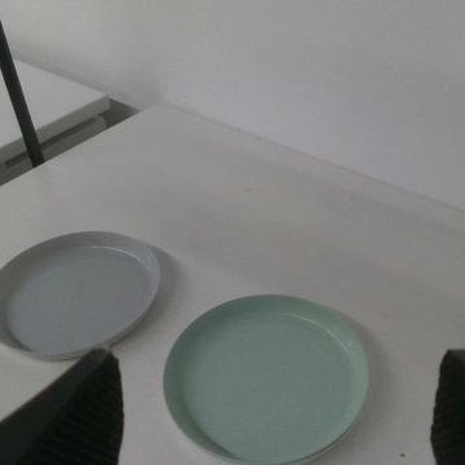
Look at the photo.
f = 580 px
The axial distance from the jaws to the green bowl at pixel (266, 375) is 36.2cm.
